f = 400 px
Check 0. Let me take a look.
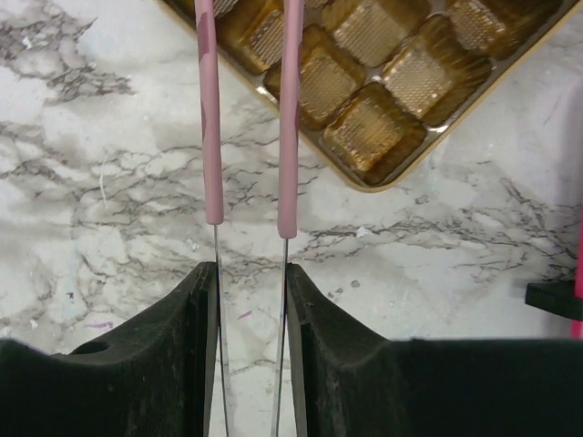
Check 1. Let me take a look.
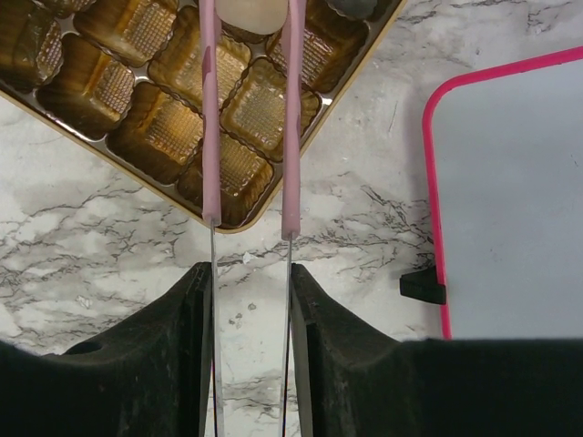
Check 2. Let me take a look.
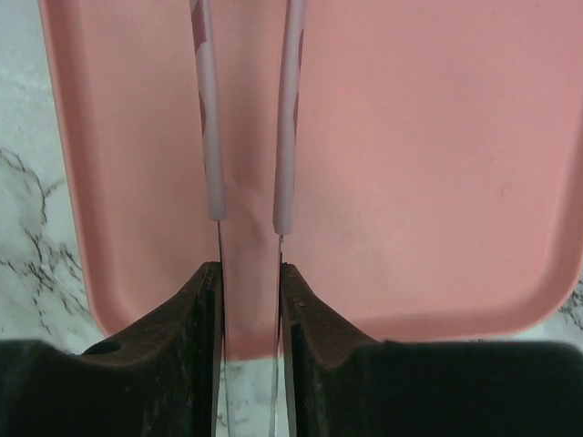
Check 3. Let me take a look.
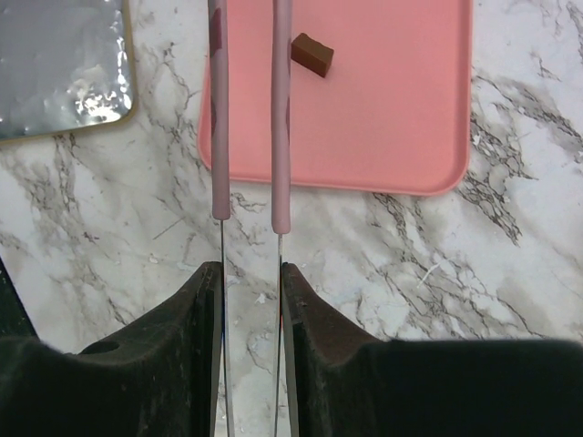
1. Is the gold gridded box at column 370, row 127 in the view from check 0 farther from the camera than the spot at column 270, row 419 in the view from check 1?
nope
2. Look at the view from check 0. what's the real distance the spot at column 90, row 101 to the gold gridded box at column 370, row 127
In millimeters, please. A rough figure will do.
about 201 mm
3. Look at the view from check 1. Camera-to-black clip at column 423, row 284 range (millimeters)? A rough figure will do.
about 263 mm
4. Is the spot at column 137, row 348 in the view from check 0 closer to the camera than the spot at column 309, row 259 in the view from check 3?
yep
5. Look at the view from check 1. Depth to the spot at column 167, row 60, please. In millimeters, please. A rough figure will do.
about 236 mm
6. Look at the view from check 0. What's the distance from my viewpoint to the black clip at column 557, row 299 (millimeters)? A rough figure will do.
about 240 mm
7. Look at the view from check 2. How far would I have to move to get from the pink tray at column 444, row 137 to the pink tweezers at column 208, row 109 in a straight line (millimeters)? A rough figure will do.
about 99 mm
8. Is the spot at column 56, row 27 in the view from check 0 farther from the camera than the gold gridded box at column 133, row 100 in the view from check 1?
yep
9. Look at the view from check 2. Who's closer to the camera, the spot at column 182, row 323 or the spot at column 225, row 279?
the spot at column 182, row 323
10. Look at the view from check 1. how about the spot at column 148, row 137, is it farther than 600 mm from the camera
nope
